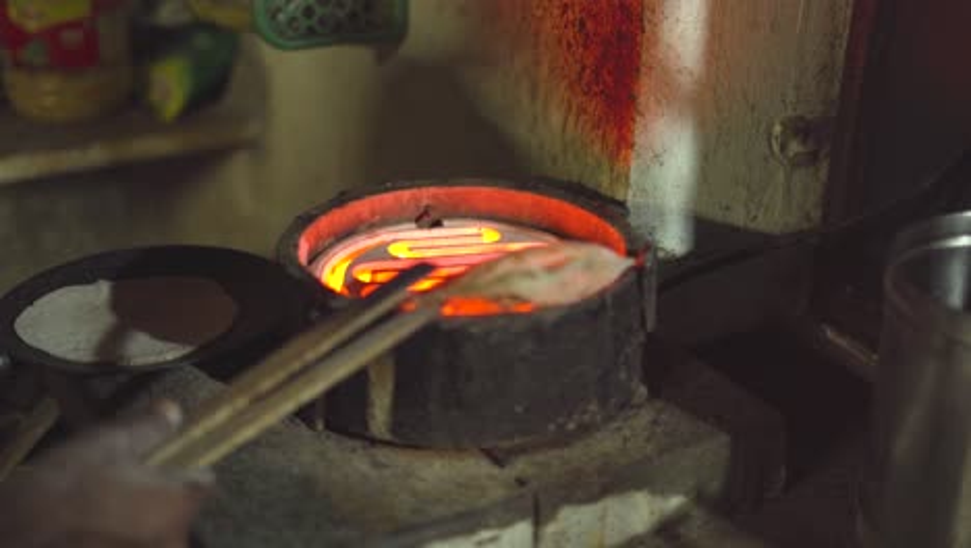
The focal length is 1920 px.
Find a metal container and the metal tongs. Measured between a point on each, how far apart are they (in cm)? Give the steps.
Metal container: at (503, 345), depth ~ 99.6 cm
Metal tongs: at (372, 343), depth ~ 93.9 cm
Gap across the image ~ 6.4 cm
Depth gap = 99.6 - 93.9 = 5.7 cm
Distance = sqrt(gap across the image**2 + depth gap**2) = sqrt(6.4**2 + 5.7**2) = 8.6 cm
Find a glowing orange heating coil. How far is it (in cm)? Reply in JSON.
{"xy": [430, 248], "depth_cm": 114.1}
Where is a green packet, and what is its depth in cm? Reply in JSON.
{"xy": [187, 69], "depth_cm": 162.2}
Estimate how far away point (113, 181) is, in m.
1.703
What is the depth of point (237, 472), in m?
1.030
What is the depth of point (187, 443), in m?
0.900
